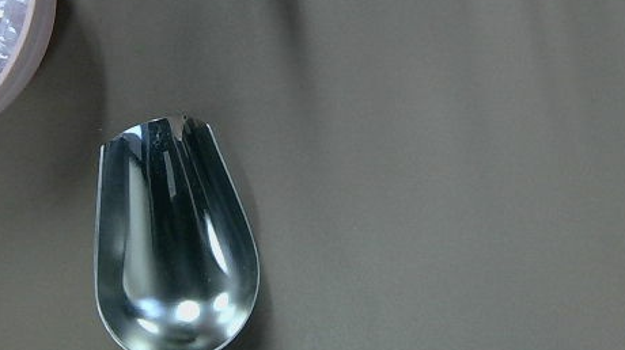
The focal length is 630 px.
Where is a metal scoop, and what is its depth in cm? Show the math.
Location: (180, 253)
Edge pixels: (95, 276), (260, 276)
Size in the image = 260 - 95 = 165 px
True size ≈ 9.8 cm
Distance = focal length * true size / size in the image = 630 * 9.8 / 165 = 37.4 cm
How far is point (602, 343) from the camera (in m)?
0.391
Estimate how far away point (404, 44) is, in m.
0.408
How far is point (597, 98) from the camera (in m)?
0.401
